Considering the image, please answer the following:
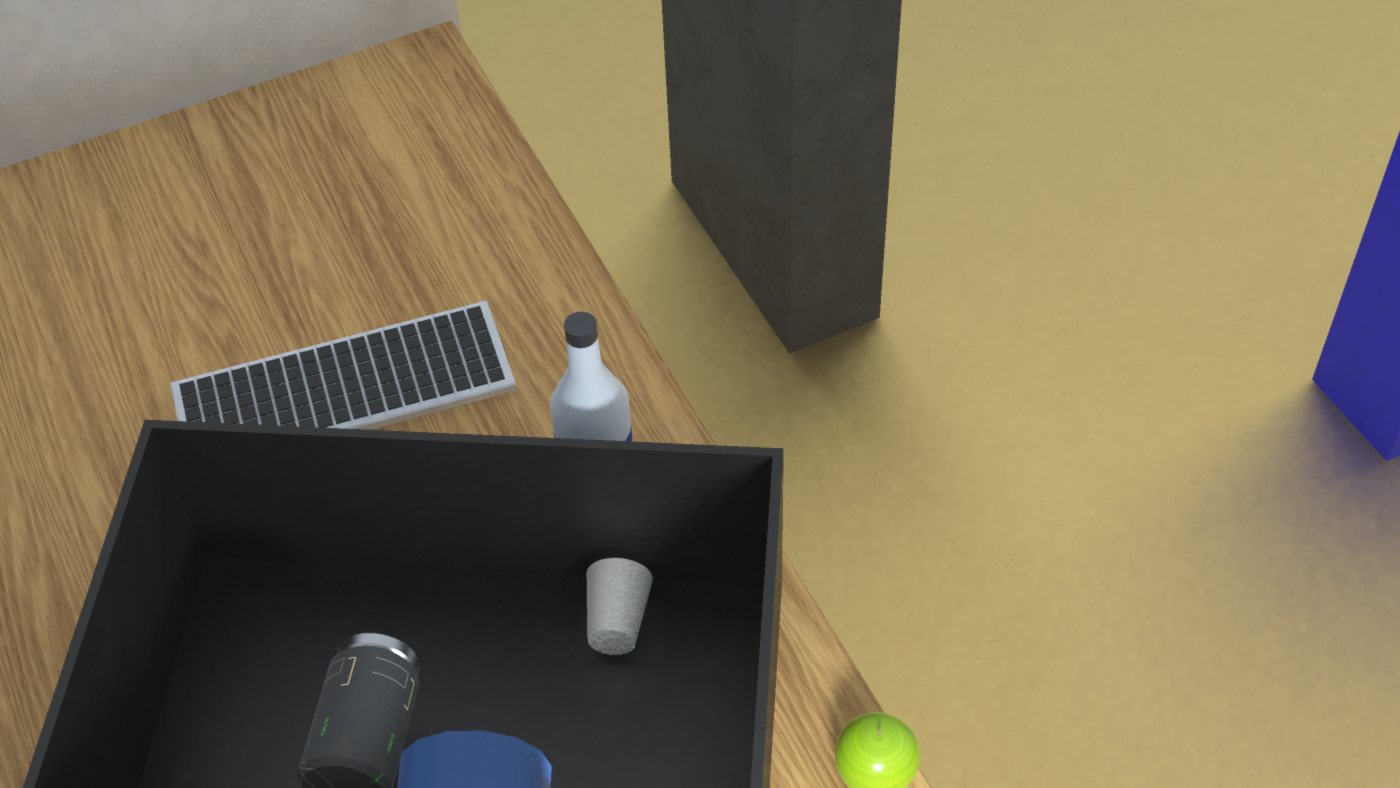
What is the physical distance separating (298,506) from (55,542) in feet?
0.976

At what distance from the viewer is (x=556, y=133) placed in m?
3.441

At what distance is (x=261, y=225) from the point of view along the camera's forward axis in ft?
7.350

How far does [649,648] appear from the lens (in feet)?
6.095

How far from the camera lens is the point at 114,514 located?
1710mm

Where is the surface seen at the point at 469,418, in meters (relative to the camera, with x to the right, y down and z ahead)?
(-0.249, 0.026, 2.049)

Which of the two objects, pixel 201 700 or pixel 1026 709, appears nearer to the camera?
pixel 201 700

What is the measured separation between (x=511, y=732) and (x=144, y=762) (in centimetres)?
34.7

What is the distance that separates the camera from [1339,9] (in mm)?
3594

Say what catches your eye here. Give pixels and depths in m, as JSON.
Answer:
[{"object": "cup", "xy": [616, 604], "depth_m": 1.822}]

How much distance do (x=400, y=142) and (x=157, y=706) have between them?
80.5 centimetres

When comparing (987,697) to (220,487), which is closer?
(220,487)

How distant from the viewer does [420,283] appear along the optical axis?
217.5 cm

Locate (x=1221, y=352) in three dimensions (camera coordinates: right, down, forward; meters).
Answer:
(0.846, -0.067, 3.074)

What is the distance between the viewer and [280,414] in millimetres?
2038

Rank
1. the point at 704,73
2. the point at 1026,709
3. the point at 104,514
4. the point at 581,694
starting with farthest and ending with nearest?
1. the point at 704,73
2. the point at 1026,709
3. the point at 104,514
4. the point at 581,694

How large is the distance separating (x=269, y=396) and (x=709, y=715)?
2.019 ft

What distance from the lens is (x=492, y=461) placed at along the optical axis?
1.771 meters
